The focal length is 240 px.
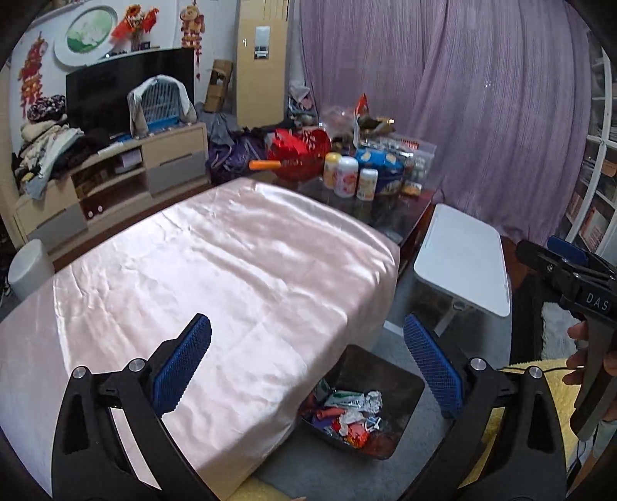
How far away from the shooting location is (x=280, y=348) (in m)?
0.286

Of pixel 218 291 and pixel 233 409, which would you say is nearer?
pixel 233 409

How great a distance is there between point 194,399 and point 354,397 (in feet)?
1.443

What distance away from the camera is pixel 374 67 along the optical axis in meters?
1.429

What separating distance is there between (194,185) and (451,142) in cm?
189.6

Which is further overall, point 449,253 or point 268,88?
point 268,88

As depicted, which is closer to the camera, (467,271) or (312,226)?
(312,226)

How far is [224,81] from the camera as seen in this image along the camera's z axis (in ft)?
4.932

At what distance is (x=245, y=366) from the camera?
260 mm

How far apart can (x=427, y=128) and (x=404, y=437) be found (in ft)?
5.855

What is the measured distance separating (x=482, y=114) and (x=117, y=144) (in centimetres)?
241.0

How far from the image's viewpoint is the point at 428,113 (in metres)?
1.338

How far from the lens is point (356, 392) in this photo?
530 mm

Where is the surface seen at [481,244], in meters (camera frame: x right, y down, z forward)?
(0.663, -0.013, 0.743)

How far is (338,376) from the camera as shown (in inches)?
20.62

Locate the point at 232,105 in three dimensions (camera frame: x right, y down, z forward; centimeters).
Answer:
(-68.5, -127.2, 176.4)

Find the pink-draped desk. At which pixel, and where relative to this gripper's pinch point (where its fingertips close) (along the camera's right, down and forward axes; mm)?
(216,269), offset (-162, 3, 262)

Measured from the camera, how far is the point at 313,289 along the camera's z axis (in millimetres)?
374
